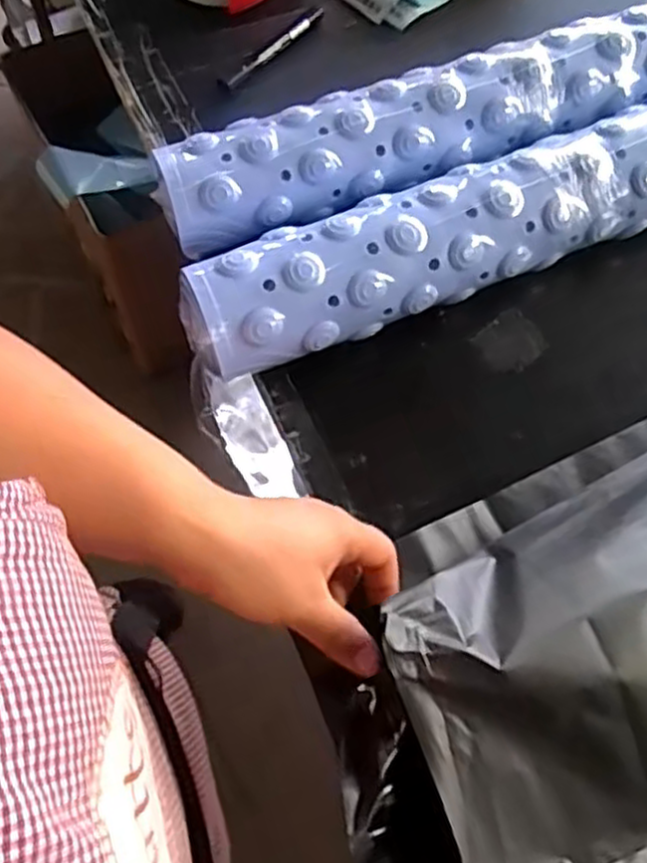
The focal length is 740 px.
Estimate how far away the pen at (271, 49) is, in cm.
69.4
